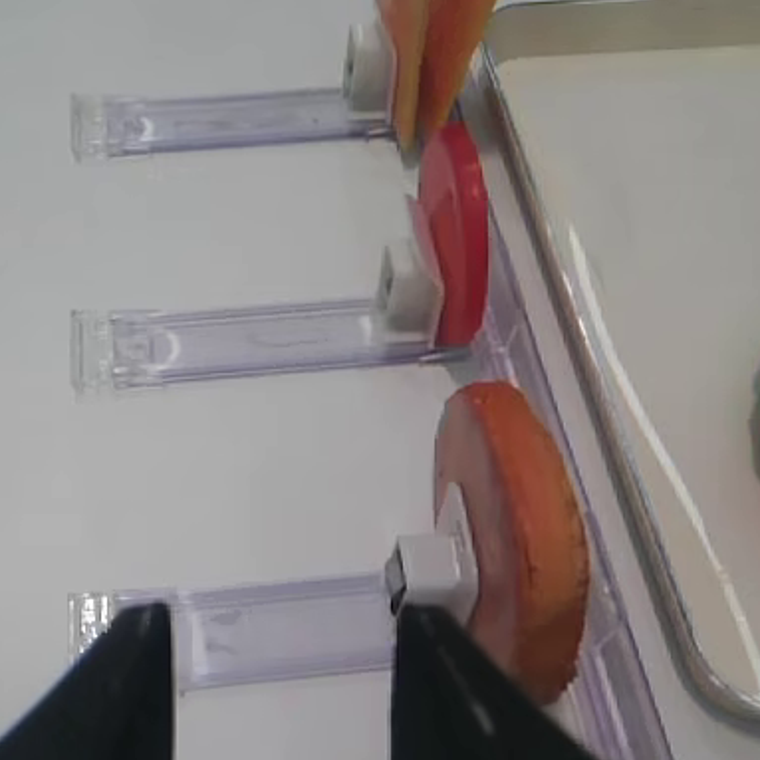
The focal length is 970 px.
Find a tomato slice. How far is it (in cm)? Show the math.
Pixel: (453, 207)
Edges: (453, 120), (453, 346)
Span in pixels = 346 - 120 = 226 px
Real span ~ 8.3 cm
Distance = focal length * real span / span in pixels = 970 * 8.3 / 226 = 35.6 cm
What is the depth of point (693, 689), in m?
0.321
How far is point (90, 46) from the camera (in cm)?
50.8
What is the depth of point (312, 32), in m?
0.511
